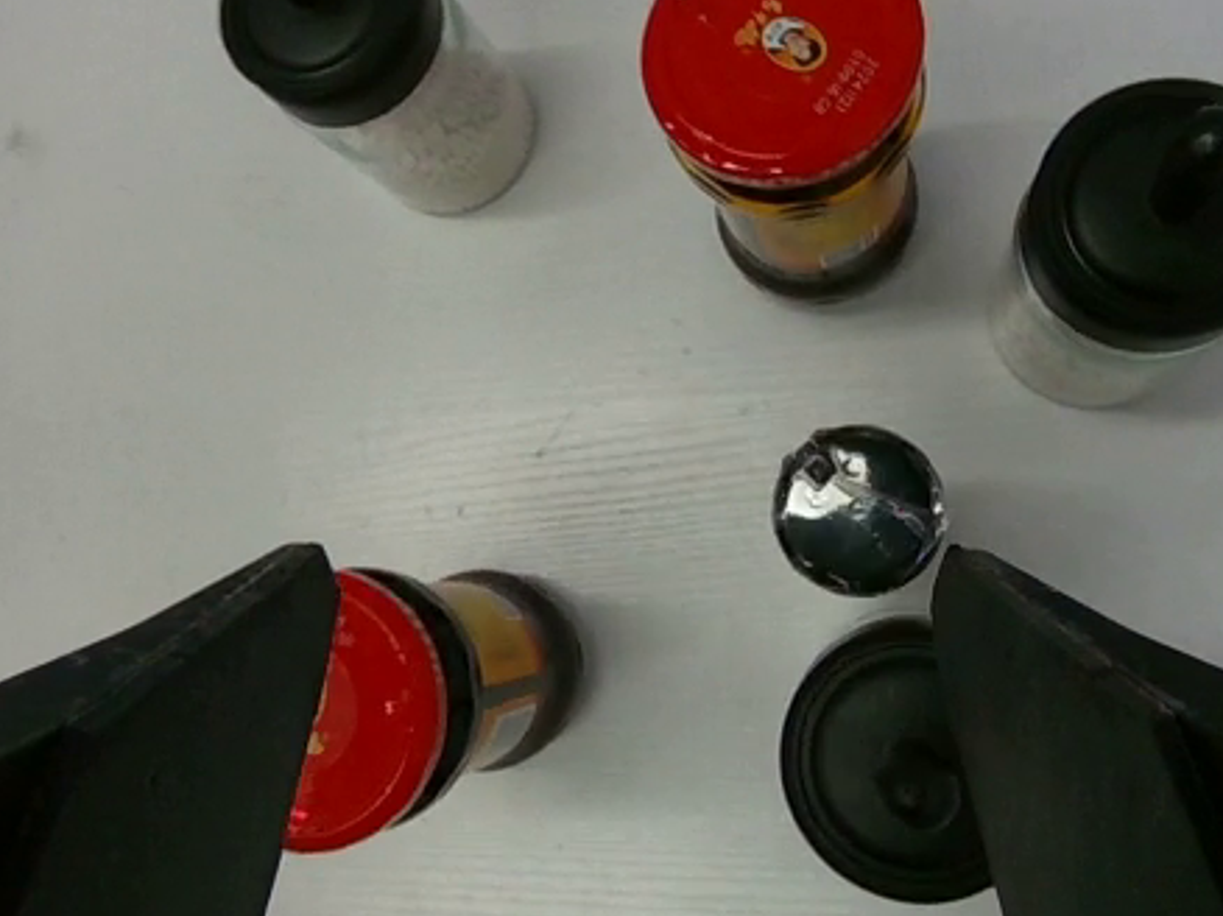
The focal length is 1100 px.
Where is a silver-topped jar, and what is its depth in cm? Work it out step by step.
Location: (861, 509)
Opposite edges: (858, 425), (858, 596)
Size in pixels = 596 - 425 = 171 px
Actual size ≈ 4.1 cm
Depth = focal length × actual size / size in pixels = 1100 × 4.1 / 171 = 26.4 cm
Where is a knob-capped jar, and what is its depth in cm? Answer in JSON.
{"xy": [347, 29], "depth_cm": 30.7}
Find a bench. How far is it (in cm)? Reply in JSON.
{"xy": [23, 364], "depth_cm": 44.8}
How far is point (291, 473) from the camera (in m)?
0.41
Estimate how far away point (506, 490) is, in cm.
39.2
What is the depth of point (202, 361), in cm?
42.8
